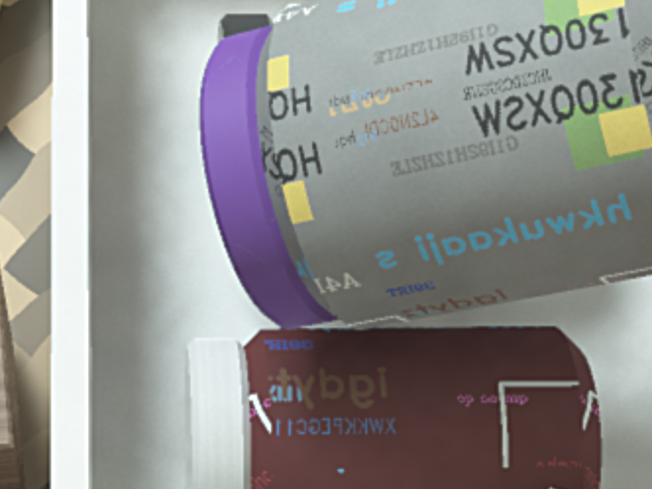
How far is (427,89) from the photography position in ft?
1.396

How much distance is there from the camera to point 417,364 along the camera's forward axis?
494 mm

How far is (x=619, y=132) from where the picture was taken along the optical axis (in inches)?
16.27

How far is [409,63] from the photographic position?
0.429m

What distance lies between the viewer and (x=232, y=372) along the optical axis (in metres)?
0.490

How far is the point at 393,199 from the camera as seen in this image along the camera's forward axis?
430mm

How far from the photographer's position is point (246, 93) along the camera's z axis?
0.446m
